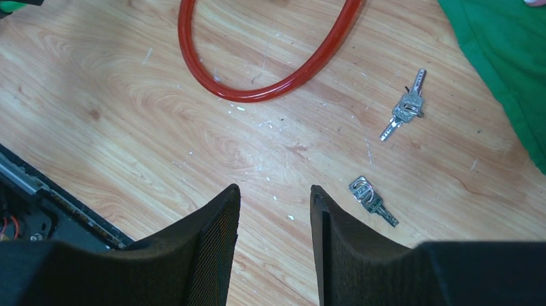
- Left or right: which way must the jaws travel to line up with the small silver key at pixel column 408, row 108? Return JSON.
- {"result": "right"}
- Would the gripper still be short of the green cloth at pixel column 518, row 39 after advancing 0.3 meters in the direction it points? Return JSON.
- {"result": false}
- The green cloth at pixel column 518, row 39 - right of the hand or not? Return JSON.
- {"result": true}
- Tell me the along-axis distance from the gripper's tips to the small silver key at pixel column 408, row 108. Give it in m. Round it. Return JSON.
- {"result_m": 0.12}
